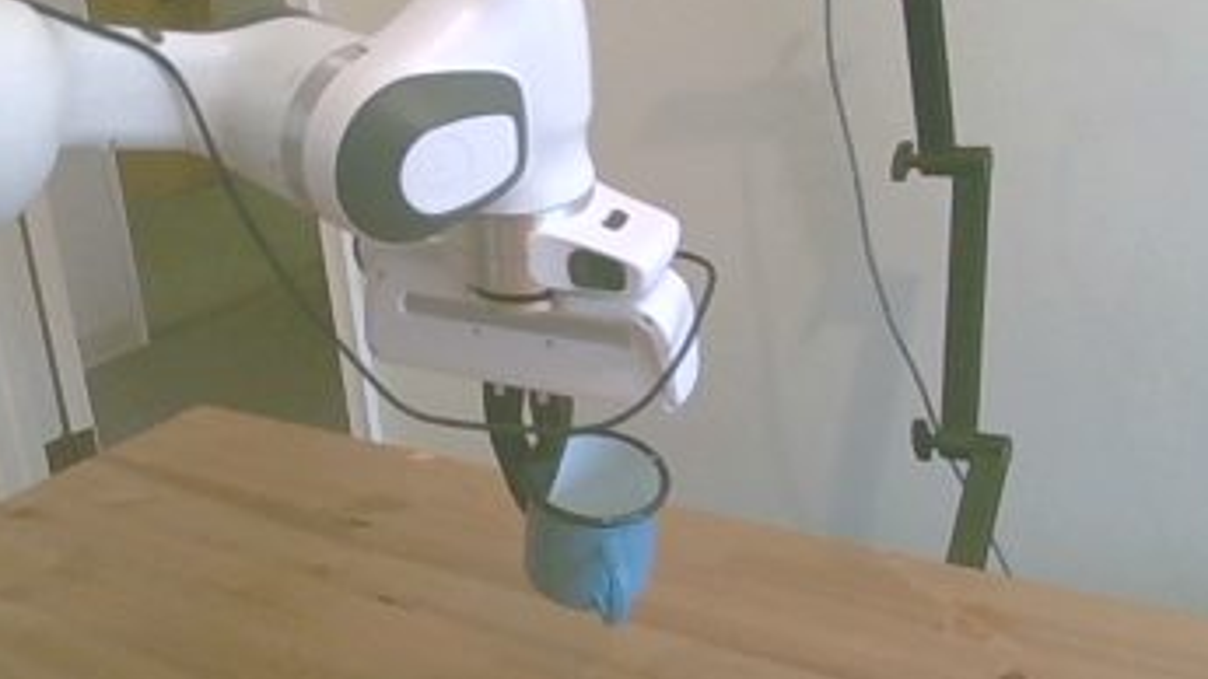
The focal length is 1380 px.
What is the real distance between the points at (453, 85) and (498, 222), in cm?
10.3
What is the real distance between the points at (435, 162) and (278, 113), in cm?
8.7
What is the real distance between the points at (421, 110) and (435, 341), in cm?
21.3
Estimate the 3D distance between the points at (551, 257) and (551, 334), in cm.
6.3
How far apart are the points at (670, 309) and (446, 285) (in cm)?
13.2
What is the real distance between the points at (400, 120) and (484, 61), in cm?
6.2
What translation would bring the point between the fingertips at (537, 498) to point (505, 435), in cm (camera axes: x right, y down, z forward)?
-2.1, -4.2, -2.5
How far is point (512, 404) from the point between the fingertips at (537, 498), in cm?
7.6
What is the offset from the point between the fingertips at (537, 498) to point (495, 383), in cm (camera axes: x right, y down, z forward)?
-2.9, -7.5, -4.0
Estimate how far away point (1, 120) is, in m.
0.502
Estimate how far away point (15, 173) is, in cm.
51.4
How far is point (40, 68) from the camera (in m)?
0.516
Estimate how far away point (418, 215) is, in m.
0.649
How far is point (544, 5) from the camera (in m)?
0.678
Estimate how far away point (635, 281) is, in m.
0.715
